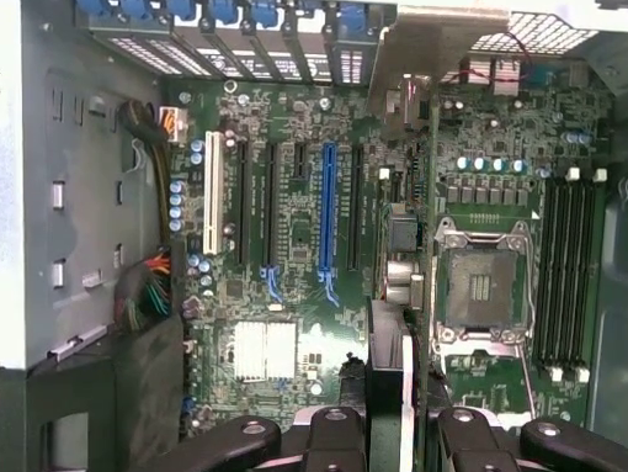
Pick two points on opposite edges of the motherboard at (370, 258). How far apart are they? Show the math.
Physical size ≈ 30.3 cm
Edge pixels: (187, 258), (597, 258)
Size in the image = 597 − 187 = 410 px
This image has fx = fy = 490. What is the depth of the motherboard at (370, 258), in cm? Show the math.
Depth = focal length × physical size ÷ size in the image = 490 × 30.3 ÷ 410 = 36.2 cm
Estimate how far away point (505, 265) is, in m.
0.360
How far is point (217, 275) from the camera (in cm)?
35.5
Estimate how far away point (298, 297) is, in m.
0.358
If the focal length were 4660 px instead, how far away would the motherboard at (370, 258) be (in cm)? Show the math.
Depth = focal length × physical size ÷ size in the image = 4660 × 30.3 ÷ 410 = 344.4 cm
